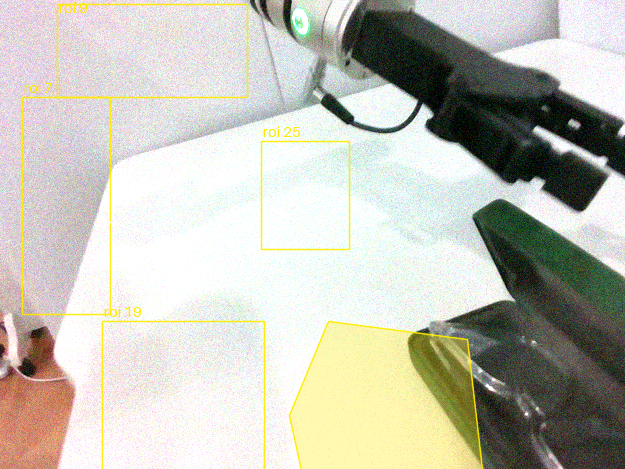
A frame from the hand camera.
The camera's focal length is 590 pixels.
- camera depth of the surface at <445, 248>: 16 inches
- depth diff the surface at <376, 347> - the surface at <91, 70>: -13 inches
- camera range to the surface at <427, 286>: 15 inches
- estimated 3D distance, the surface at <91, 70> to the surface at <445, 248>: 19 inches
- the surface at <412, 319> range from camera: 14 inches
